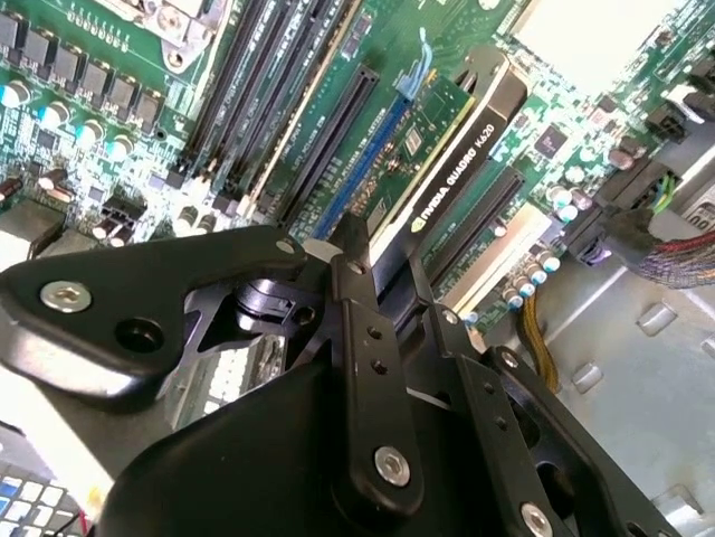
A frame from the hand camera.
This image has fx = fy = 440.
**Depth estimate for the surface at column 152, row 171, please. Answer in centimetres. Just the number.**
19.5

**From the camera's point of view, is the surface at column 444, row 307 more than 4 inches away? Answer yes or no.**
yes

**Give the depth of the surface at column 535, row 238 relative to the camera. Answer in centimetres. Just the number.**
20.7

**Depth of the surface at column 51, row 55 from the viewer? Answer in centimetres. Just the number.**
16.8

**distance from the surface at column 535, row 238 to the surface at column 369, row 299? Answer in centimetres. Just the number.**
13.0

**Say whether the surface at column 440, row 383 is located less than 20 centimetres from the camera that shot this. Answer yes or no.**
yes

